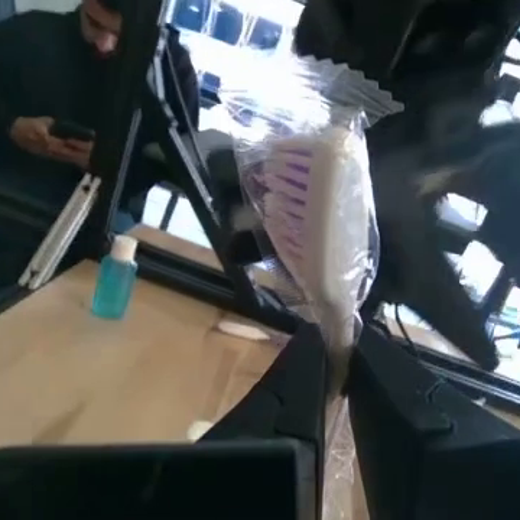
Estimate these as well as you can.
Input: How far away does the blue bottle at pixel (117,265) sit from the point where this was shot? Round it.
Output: About 47 cm.
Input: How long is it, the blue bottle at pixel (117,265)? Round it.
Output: About 9 cm.
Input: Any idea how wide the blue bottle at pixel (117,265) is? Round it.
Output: About 4 cm.
